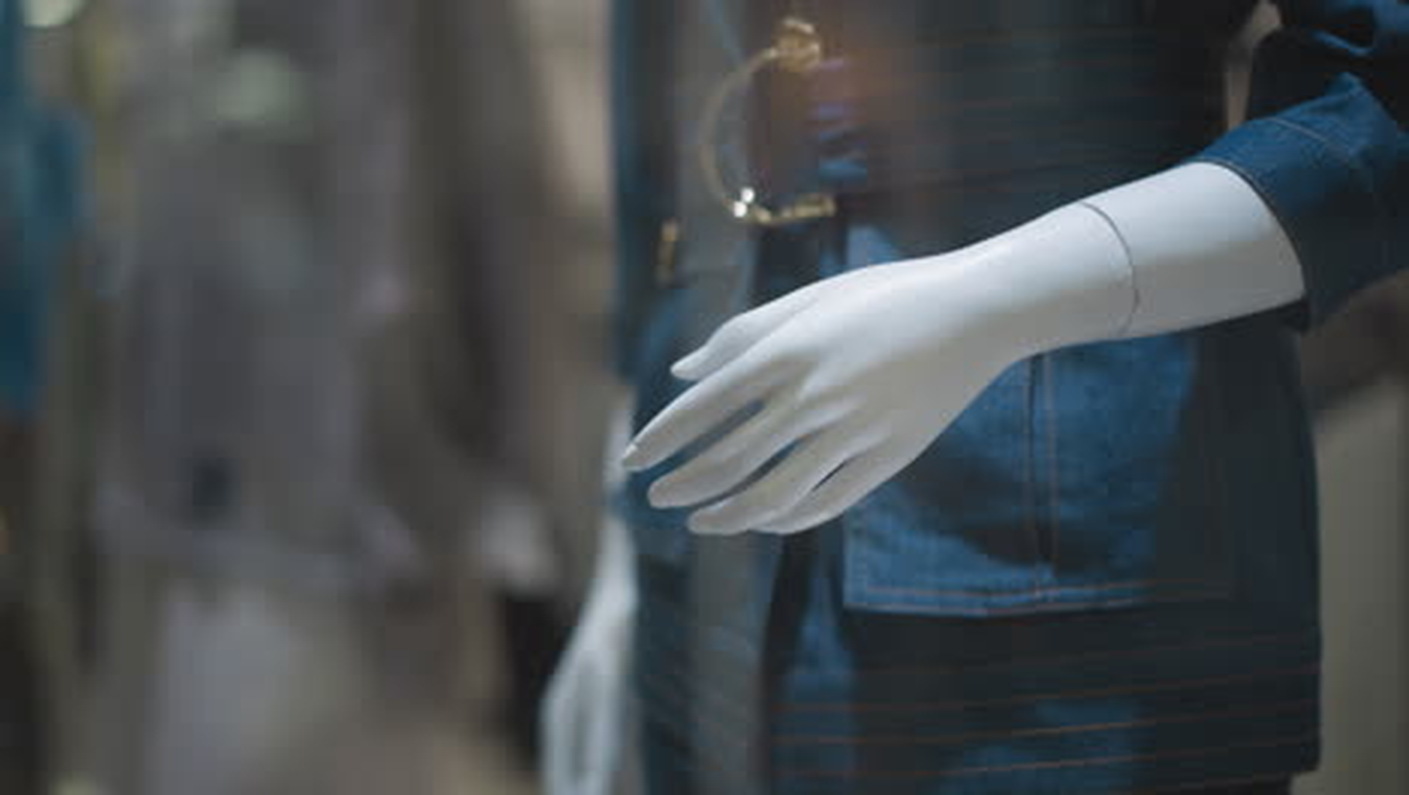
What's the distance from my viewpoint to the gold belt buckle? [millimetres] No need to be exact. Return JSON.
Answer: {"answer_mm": 951}
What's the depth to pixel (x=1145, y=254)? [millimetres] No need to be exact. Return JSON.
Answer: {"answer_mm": 842}
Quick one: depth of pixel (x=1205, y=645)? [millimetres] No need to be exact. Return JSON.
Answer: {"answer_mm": 897}
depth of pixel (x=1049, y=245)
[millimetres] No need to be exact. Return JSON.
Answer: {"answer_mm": 841}
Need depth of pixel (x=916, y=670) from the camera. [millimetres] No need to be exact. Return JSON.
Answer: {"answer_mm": 904}
